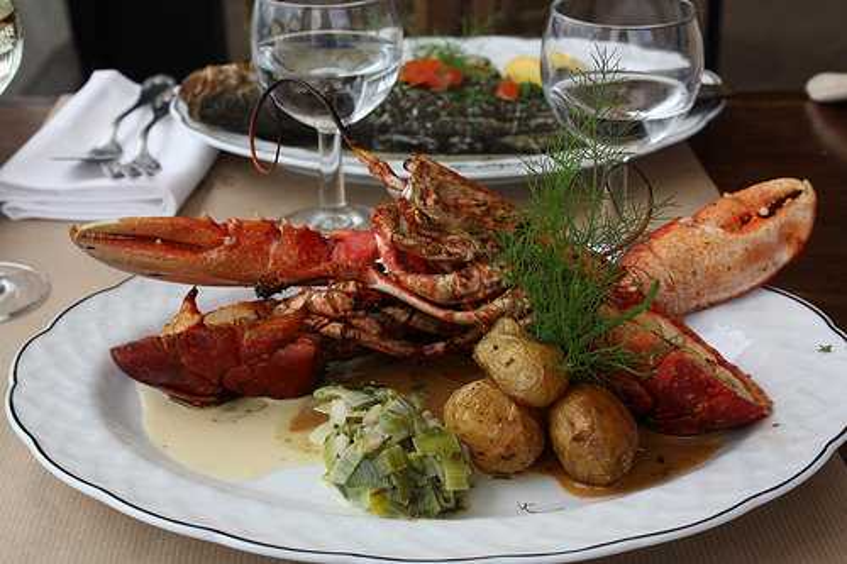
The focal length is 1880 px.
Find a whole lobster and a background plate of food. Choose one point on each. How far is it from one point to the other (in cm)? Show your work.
Whole lobster: at (442, 293), depth ≈ 77.8 cm
Background plate of food: at (420, 112), depth ≈ 106.1 cm
Gap in the image plane ≈ 10.1 cm
Depth gap = 106.1 − 77.8 = 28.3 cm
Total distance = √(gap in the image plane² + depth gap²) = √(10.1² + 28.3²) = 30.0 cm
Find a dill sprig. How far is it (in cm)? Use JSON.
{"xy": [576, 239], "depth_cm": 76.4}
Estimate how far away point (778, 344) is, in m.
0.800
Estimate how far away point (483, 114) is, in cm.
106.3
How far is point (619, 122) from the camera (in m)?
0.849
